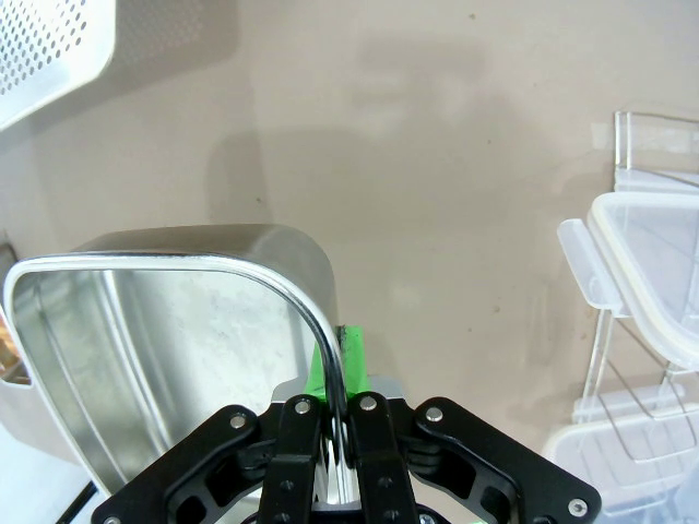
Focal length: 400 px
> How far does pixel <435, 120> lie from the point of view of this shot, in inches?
approx. 9.6 inches
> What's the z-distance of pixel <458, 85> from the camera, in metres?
approx. 0.235 metres
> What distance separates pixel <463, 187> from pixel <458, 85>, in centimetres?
approx. 6.8 centimetres
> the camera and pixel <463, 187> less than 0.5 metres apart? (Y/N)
Y
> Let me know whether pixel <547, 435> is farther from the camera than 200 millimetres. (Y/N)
Y
